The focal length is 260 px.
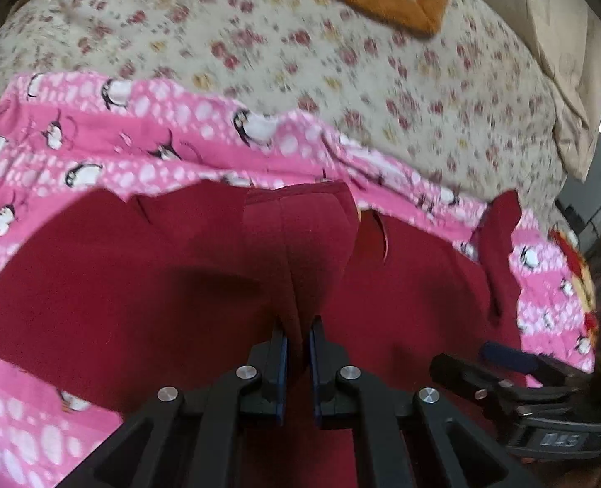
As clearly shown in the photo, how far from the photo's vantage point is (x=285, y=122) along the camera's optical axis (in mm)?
258

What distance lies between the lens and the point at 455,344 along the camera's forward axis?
192mm

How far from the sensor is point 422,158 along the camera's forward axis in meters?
0.338

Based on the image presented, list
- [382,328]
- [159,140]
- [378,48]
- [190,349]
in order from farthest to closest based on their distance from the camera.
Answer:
[378,48]
[159,140]
[382,328]
[190,349]

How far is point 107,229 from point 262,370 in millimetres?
157

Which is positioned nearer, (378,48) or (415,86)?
(378,48)

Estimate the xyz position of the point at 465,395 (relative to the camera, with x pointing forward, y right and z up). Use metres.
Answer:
(0.093, 0.085, -0.077)

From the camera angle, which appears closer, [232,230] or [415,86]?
[232,230]

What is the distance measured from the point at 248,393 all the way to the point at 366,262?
190 mm

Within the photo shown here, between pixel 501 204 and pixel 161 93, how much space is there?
568 mm

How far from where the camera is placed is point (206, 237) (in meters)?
0.186

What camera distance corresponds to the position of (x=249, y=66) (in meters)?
0.263

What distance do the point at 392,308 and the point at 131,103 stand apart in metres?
0.361

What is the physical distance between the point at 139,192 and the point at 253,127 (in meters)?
0.141

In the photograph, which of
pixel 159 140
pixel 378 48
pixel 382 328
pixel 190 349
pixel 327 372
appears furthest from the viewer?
pixel 378 48

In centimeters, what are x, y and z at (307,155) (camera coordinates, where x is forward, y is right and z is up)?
(29.1, 0.9, 10.5)

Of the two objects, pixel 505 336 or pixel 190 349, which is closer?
pixel 190 349

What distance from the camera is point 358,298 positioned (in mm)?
203

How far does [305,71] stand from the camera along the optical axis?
11.13 inches

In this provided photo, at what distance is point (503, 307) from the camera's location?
8.99 inches

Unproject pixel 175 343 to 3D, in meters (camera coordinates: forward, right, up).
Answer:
(0.134, -0.076, -0.060)

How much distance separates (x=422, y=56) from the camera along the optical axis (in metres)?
0.300

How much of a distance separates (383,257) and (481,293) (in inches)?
5.92
